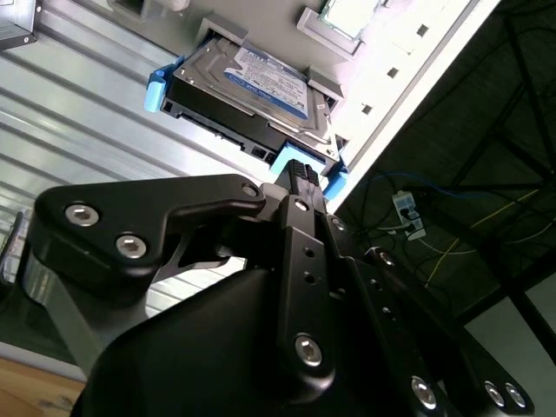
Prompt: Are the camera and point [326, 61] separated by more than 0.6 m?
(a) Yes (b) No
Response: b

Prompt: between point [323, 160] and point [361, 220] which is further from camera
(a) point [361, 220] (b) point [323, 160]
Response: a

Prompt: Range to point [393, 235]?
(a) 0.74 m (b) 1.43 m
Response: b

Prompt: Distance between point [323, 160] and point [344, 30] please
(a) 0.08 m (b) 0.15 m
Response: b

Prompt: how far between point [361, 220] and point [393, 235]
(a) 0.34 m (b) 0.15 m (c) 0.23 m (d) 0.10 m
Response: b

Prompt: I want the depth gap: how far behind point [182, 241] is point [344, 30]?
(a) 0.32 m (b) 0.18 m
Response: b

